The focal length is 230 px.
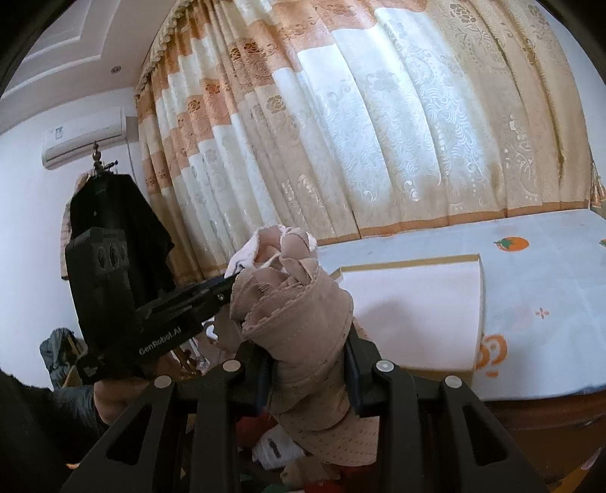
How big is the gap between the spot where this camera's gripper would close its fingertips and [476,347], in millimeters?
199

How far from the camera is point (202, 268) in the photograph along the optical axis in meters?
1.59

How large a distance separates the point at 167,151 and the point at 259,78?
1.02 metres

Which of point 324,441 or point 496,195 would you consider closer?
point 324,441

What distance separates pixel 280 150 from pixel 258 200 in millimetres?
261

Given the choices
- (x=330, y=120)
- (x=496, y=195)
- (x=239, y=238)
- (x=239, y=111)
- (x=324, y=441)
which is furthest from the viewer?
(x=239, y=238)

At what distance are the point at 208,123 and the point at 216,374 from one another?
4.169ft

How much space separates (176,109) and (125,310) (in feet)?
4.96

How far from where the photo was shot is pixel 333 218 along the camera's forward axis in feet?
2.75

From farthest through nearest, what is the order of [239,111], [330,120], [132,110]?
1. [132,110]
2. [239,111]
3. [330,120]

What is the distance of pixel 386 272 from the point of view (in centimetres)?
44.7

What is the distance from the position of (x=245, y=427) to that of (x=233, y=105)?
112.5cm

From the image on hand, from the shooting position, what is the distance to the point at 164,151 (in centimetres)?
139.2

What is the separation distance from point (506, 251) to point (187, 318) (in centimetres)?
50.4

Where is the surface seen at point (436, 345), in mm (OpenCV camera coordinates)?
(151, 97, 227)

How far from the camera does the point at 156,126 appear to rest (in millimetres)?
1341

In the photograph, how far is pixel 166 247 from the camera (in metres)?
1.19

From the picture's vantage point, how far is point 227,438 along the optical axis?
0.153 feet

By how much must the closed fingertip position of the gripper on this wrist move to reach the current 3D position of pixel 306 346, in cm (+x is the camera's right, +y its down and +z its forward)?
(-0.1, -0.3, -4.0)

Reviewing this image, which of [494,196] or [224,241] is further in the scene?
[224,241]

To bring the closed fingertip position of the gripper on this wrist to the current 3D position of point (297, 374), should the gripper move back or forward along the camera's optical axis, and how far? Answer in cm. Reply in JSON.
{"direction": "back", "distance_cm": 4.1}

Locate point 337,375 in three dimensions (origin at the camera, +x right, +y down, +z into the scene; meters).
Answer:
(0.014, 0.050, 0.094)

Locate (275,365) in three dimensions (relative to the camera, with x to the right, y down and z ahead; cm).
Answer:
(-1.3, 4.4, 9.2)

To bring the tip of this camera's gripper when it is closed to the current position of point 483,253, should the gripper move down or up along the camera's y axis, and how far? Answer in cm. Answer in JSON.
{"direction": "up", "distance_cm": 5.2}

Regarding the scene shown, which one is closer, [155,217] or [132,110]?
[155,217]

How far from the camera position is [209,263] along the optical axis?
1502mm

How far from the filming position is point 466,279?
0.32 meters
